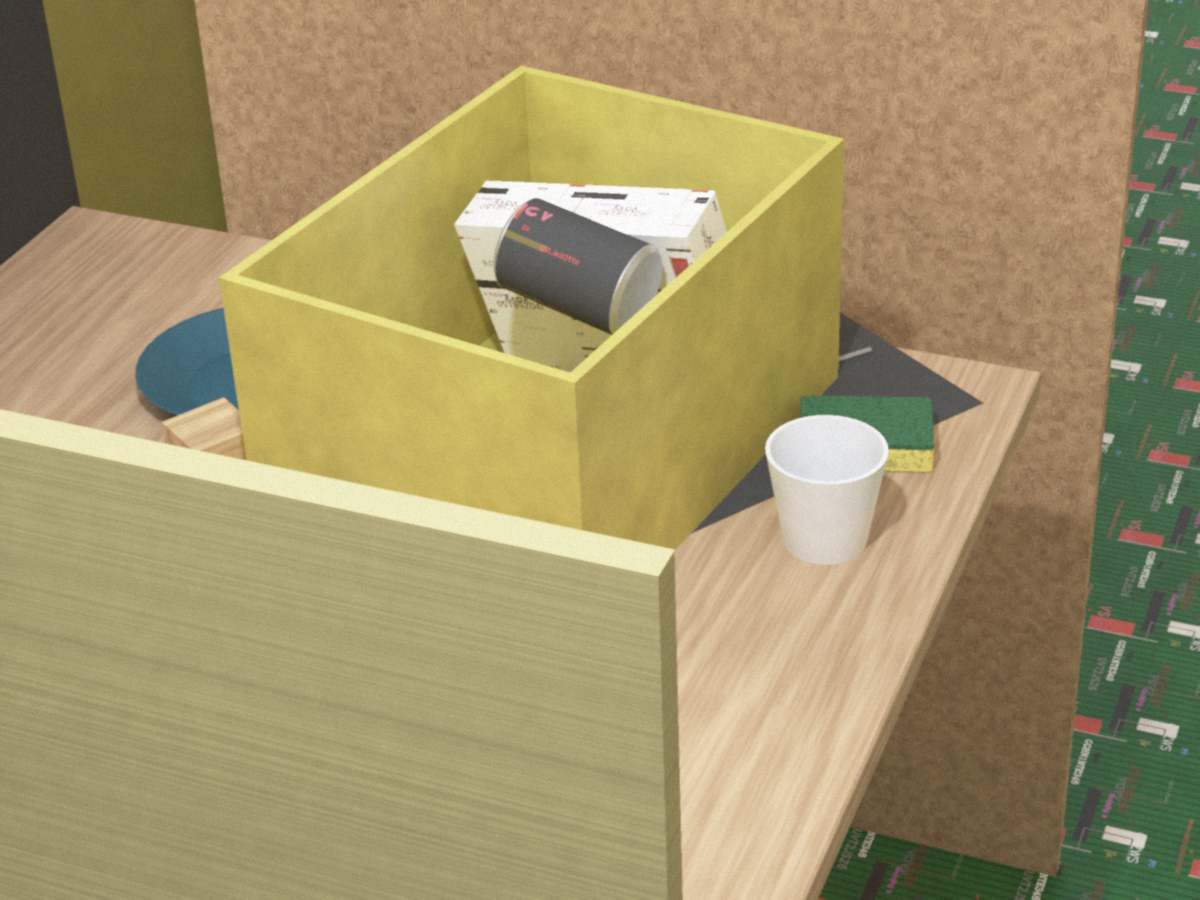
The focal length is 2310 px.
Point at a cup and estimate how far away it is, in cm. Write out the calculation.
Pixel: (823, 506)
Endpoints: (820, 416), (846, 560)
Size in pixels = √((846 − 820)² + (560 − 416)²) = 146 px
True size ≈ 11.0 cm
Distance = focal length × true size / size in pixels = 2310 × 11.0 / 146 = 174.0 cm
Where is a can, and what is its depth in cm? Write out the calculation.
Pixel: (576, 265)
Endpoints: (557, 311), (595, 222)
Size in pixels = √((595 − 557)² + (311 − 222)²) = 97 px
True size ≈ 7.2 cm
Distance = focal length × true size / size in pixels = 2310 × 7.2 / 97 = 171.5 cm
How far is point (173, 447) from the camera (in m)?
1.085
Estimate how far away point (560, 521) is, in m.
1.596
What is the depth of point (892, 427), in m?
1.809
